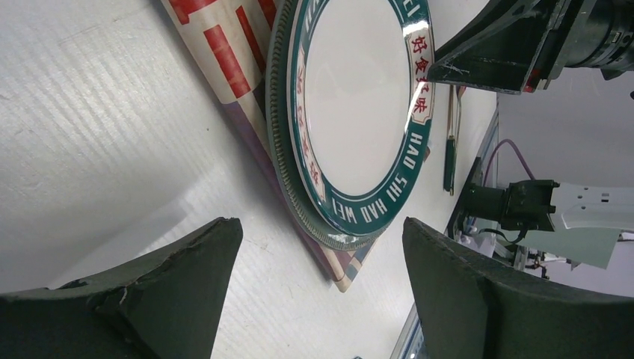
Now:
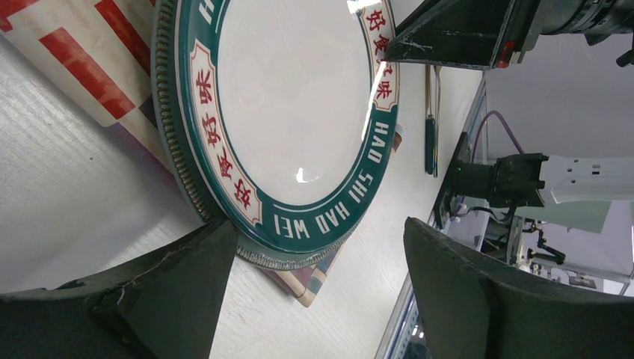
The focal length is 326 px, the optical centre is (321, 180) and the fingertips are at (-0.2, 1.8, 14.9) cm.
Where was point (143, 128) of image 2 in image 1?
[252, 107]
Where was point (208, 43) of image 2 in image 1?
[304, 47]
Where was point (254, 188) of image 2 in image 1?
[320, 172]
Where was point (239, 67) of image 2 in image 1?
[319, 69]
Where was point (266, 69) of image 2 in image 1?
[337, 73]
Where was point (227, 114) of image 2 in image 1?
[308, 105]
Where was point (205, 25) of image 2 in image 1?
[306, 31]
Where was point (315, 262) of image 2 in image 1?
[356, 249]
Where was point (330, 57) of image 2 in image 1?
[382, 71]
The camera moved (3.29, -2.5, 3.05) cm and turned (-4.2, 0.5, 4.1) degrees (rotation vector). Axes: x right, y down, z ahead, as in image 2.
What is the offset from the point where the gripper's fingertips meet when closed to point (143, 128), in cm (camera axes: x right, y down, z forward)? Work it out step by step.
Same point in image 1: (252, 107)
Lens distortion: small
With the camera's turn undone = (252, 107) rotated by (4.2, -0.5, -4.1) degrees = (242, 87)
Parallax in x = 242 - 143 = 99 px
Pixels from centre = 242 - 321 = -79 px
Depth = (focal length · move right - pixels from centre · move ahead) / parallax = (326 · 3.29 - (-79) · 3.05) / 99 = (1072.54 - (-240.95)) / 99 = 1313.49 / 99 = 13.3 cm
Right of the camera = (x - centre x) · depth / focal length = (143 - 321) · 13.3 / 326 = -7.3 cm
Down from the camera = (y - centre y) · depth / focal length = (128 - 180) · 13.3 / 326 = -2.1 cm
From the fingertips = (right, down, depth) - fingertips = (-7.3, -2.1, 13.3) - (-0.2, 1.8, 14.9) = (-7.1, -3.9, -1.6) cm
Between the fingers? no
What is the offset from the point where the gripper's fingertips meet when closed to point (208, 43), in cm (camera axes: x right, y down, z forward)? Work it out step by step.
Same point in image 1: (304, 47)
Lens distortion: small
With the camera's turn undone = (304, 47) rotated by (4.2, -0.5, -4.1) degrees = (290, 20)
Parallax in x = 290 - 208 = 82 px
Pixels from centre = 290 - 321 = -31 px
Depth = (focal length · move right - pixels from centre · move ahead) / parallax = (326 · 3.29 - (-31) · 3.05) / 82 = (1072.54 - (-94.55)) / 82 = 1167.09 / 82 = 14.2 cm
Right of the camera = (x - centre x) · depth / focal length = (208 - 321) · 14.2 / 326 = -4.9 cm
Down from the camera = (y - centre y) · depth / focal length = (43 - 180) · 14.2 / 326 = -6.0 cm
From the fingertips = (right, down, depth) - fingertips = (-4.9, -6.0, 14.2) - (-0.2, 1.8, 14.9) = (-4.7, -7.8, -0.7) cm
Between the fingers? no
